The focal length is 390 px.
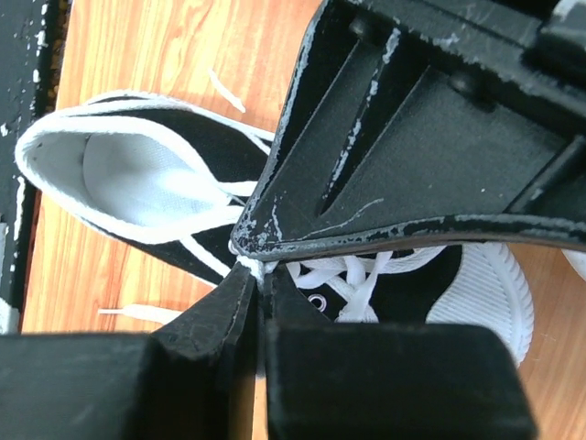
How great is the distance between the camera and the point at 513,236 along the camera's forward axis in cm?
7.1

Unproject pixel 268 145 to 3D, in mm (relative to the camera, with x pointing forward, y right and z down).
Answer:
(176, -11, -34)

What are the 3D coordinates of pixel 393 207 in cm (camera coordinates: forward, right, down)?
(9.3, 2.3, -0.3)

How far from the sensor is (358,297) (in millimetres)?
169

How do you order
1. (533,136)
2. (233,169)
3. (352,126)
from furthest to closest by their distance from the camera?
(233,169) → (352,126) → (533,136)

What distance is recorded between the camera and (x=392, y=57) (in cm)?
8.3

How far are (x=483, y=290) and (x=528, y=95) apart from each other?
0.127 meters

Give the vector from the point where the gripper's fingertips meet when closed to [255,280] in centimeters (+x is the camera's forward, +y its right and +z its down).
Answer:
(-3.1, 0.0, 0.1)

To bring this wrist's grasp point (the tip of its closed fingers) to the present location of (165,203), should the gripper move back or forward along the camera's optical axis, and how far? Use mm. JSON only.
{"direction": "forward", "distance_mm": 51}

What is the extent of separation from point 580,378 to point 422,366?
233 mm

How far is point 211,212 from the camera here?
0.508ft

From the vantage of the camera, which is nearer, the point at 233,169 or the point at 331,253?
the point at 331,253

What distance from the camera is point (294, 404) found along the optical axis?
0.030 metres

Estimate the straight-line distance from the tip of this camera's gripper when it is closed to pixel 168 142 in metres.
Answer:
0.062

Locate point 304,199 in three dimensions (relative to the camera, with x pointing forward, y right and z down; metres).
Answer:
(0.109, 0.003, -0.006)

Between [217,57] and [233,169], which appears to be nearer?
[233,169]

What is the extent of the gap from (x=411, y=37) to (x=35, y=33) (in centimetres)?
26.2

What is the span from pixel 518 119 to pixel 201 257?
12.0cm

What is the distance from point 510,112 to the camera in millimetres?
76

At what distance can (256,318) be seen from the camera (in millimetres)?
98

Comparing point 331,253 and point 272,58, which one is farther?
point 272,58

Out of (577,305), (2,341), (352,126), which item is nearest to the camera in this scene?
(2,341)

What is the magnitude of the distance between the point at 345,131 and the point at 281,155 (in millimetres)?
21

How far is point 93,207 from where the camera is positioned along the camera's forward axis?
0.556ft

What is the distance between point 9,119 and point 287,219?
0.792 ft

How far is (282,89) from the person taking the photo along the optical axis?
0.718 feet

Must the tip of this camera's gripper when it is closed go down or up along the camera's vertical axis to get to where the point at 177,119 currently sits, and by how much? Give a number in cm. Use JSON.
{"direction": "up", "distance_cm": 5.9}
